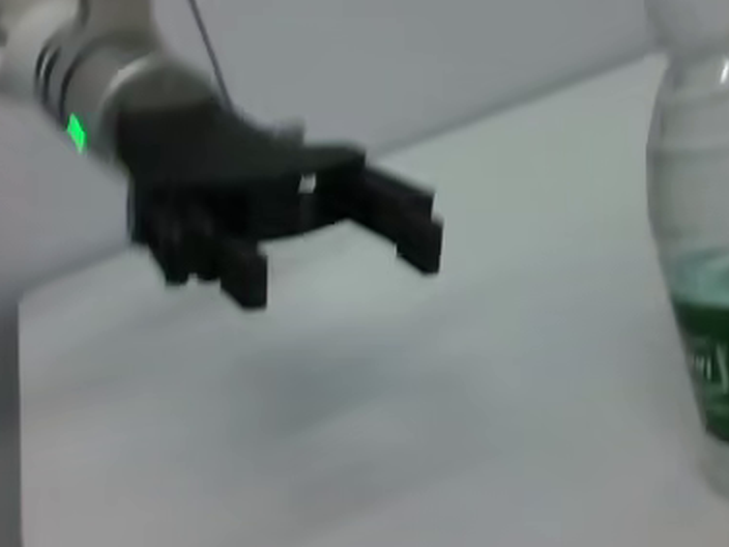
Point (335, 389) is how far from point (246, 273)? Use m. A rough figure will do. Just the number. 0.17
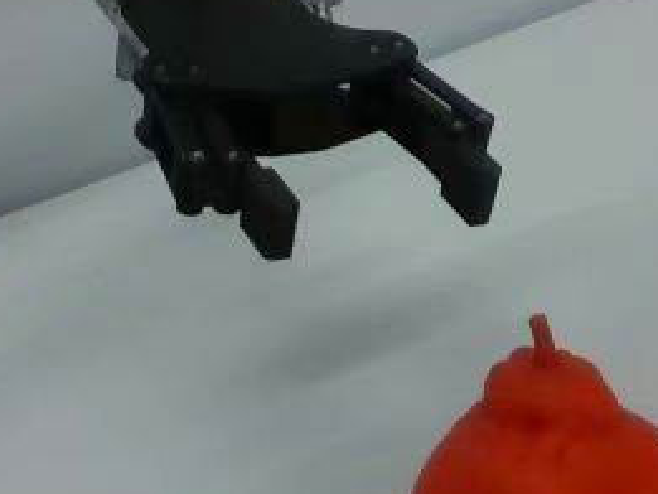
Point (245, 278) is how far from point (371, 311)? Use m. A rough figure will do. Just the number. 0.09
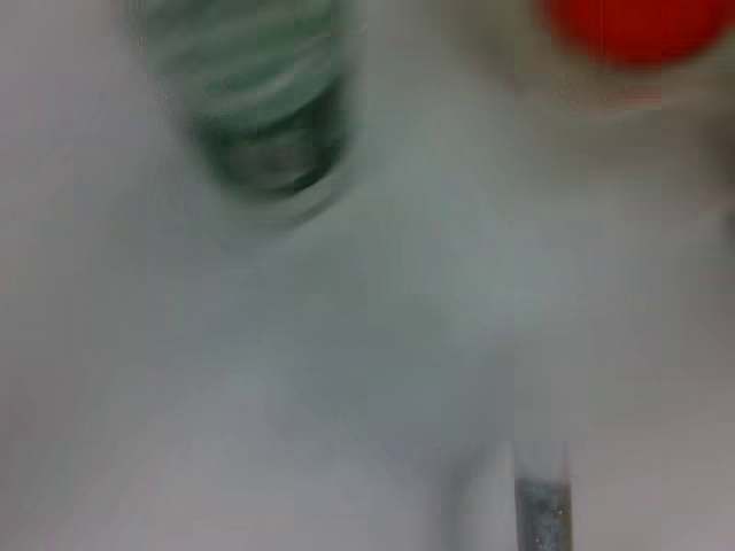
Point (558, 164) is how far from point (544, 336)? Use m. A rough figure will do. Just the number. 0.06
